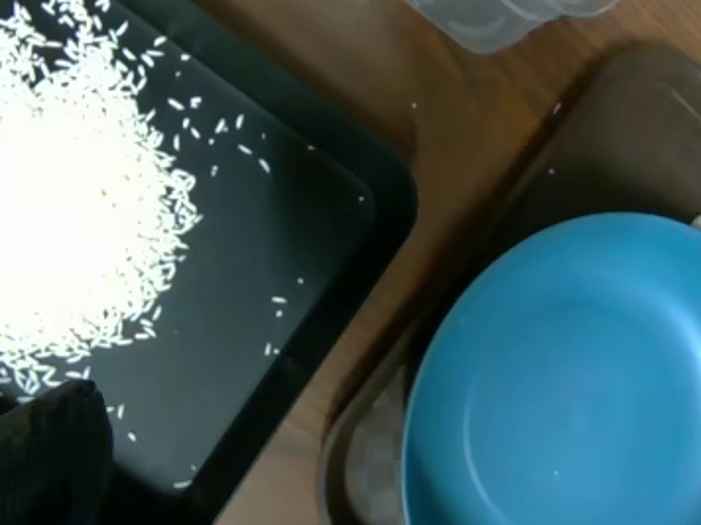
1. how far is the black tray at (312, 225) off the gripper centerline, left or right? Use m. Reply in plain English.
0.043 m left, roughly.
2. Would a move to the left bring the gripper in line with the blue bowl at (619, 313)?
No.
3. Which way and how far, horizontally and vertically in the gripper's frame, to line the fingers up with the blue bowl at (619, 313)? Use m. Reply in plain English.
Go 0.108 m right and 0.128 m down.
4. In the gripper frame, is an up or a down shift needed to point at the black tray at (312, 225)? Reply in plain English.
The gripper should go down.
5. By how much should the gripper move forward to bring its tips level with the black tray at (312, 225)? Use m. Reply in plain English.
That'd be 0.183 m.
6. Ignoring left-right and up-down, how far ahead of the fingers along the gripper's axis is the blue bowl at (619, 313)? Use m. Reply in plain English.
Approximately 0.191 m.
